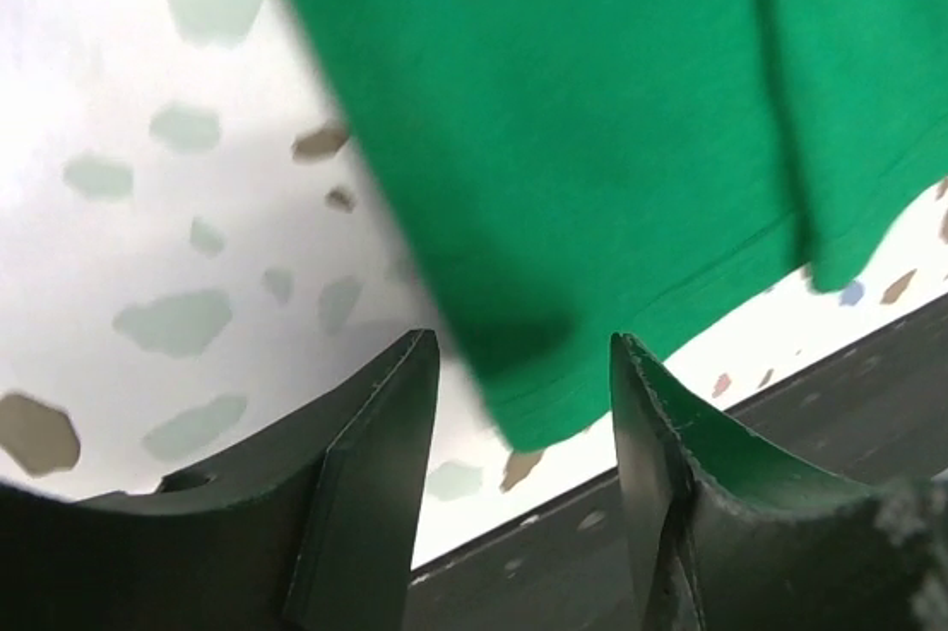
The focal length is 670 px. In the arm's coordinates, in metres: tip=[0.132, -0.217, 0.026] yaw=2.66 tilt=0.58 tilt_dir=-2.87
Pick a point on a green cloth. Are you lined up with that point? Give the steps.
Green cloth: pixel (652, 64)
Going straight down, the gripper lands at: (496, 309)
Gap right in the picture ≈ 0.039 m
Gap up in the picture ≈ 0.055 m
Picture right, in the arm's axes = (cos(yaw), sin(yaw)) = (cos(2.66), sin(2.66)) = (-0.886, 0.463)
Picture up, in the arm's axes = (-sin(yaw), cos(yaw)) = (-0.463, -0.886)
Move = gap right × picture right + gap up × picture up = 0.039 × (-0.886, 0.463) + 0.055 × (-0.463, -0.886) = (-0.060, -0.031) m
New position = tip + move = (0.132, -0.217) + (-0.060, -0.031) = (0.072, -0.248) m
Length of the move = √((-0.060)² + (-0.031)²) = 0.068 m
Lined up (within 0.02 m)? 0.068 ≥ 0.02, so no
